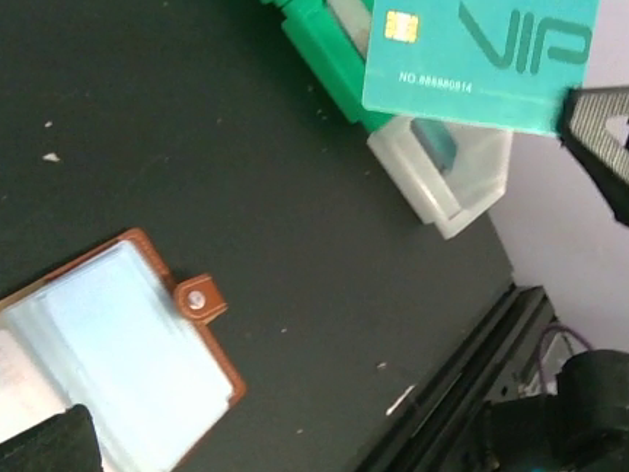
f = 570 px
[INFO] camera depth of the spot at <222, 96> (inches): 15
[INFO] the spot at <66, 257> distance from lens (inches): 11
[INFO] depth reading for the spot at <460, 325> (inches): 21
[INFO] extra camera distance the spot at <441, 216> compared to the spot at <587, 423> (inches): 5
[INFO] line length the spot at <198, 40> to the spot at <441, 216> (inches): 10
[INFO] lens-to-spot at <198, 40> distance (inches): 15
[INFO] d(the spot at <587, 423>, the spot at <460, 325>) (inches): 6
